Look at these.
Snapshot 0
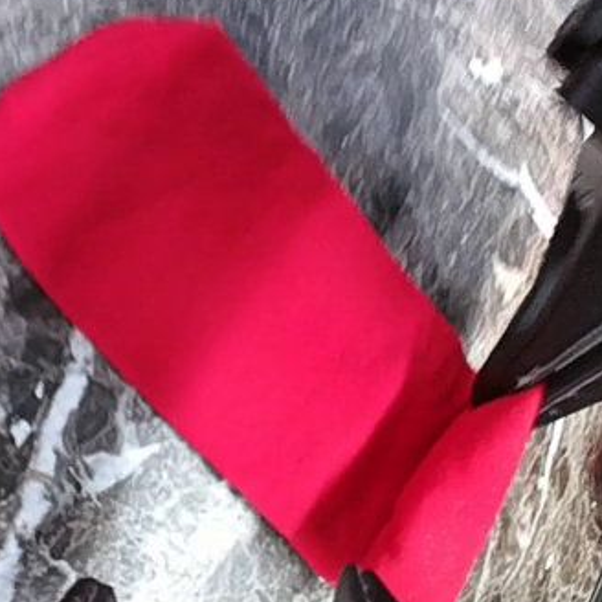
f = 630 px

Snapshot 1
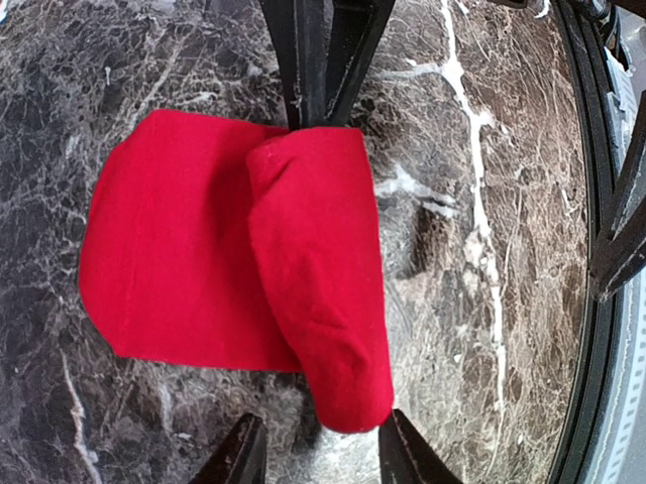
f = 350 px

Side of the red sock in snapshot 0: left.
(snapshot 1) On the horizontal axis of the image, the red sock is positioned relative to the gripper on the left.
